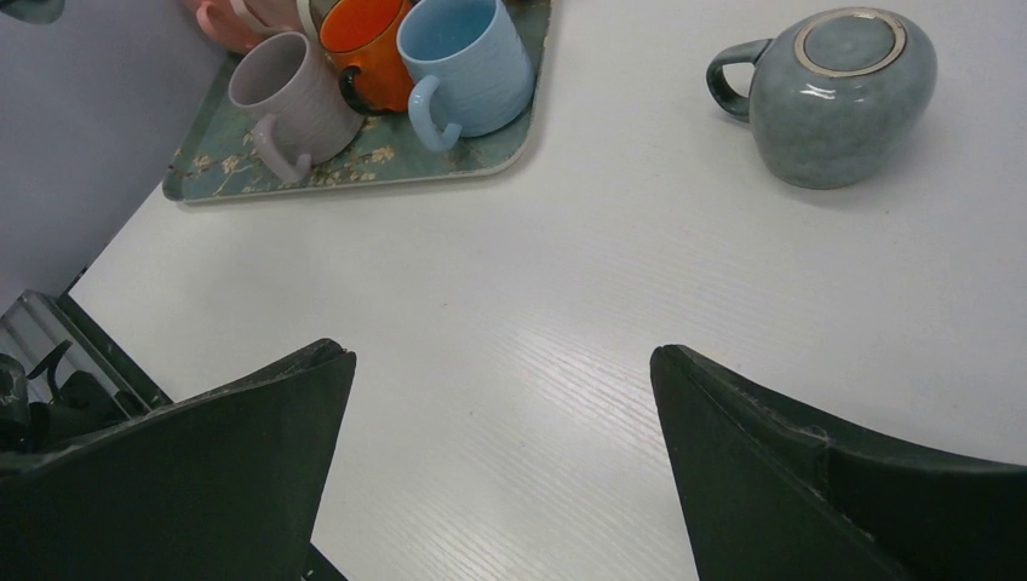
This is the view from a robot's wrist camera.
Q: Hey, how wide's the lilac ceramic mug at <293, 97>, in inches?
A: Around 3.5 inches.
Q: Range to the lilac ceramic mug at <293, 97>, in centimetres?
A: Around 46.1 centimetres.
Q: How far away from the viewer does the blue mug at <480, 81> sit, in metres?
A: Around 0.417 metres.
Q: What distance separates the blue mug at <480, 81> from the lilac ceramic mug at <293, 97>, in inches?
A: Around 6.8 inches.
